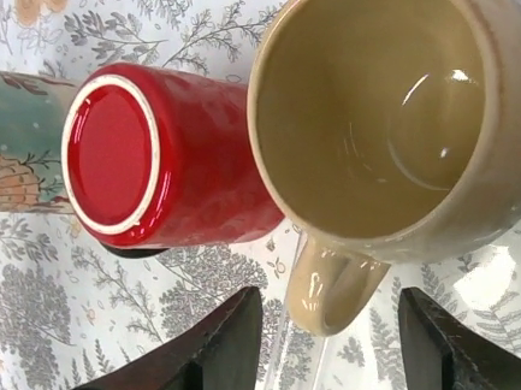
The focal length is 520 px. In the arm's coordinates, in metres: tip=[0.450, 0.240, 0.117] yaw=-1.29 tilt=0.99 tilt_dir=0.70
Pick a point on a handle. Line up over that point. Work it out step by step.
Handle: at (336, 277)
Going straight down, the gripper lands at: (452, 274)
Offset right in the picture ≈ -0.013 m
Offset up in the picture ≈ 0.004 m
Picture right, in the arm's axes = (cos(yaw), sin(yaw)) = (cos(-1.29), sin(-1.29)) = (0.277, -0.961)
Picture up, in the arm's axes = (-sin(yaw), cos(yaw)) = (0.961, 0.277)
Move = offset right × picture right + offset up × picture up = -0.013 × (0.277, -0.961) + 0.004 × (0.961, 0.277) = (0.000, 0.014) m
Goal = tip + move = (0.450, 0.240) + (0.000, 0.014) = (0.450, 0.254) m
Distance to move = √(0.000² + 0.014²) = 0.014 m
Already lined up (within 0.02 m)? 0.014 < 0.02, so yes
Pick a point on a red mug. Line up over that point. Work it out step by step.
Red mug: at (166, 189)
Going straight down, the gripper lands at: (452, 274)
Offset right in the picture ≈ -0.089 m
Offset up in the picture ≈ 0.037 m
Picture right, in the arm's axes = (cos(yaw), sin(yaw)) = (cos(-1.29), sin(-1.29)) = (0.277, -0.961)
Picture up, in the arm's axes = (-sin(yaw), cos(yaw)) = (0.961, 0.277)
Move = offset right × picture right + offset up × picture up = -0.089 × (0.277, -0.961) + 0.037 × (0.961, 0.277) = (0.011, 0.096) m
Goal = tip + move = (0.450, 0.240) + (0.011, 0.096) = (0.461, 0.336) m
Distance to move = √(0.011² + 0.096²) = 0.097 m
Already lined up (within 0.02 m)? 0.097 ≥ 0.02, so no
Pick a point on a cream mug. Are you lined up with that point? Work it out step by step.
Cream mug: at (407, 114)
Going straight down, the gripper lands at: (452, 274)
Offset right in the picture ≈ -0.009 m
Offset up in the picture ≈ 0.068 m
Picture right, in the arm's axes = (cos(yaw), sin(yaw)) = (cos(-1.29), sin(-1.29)) = (0.277, -0.961)
Picture up, in the arm's axes = (-sin(yaw), cos(yaw)) = (0.961, 0.277)
Move = offset right × picture right + offset up × picture up = -0.009 × (0.277, -0.961) + 0.068 × (0.961, 0.277) = (0.063, 0.027) m
Goal = tip + move = (0.450, 0.240) + (0.063, 0.027) = (0.513, 0.267) m
Distance to move = √(0.063² + 0.027²) = 0.069 m
Lined up (within 0.02 m)? 0.069 ≥ 0.02, so no
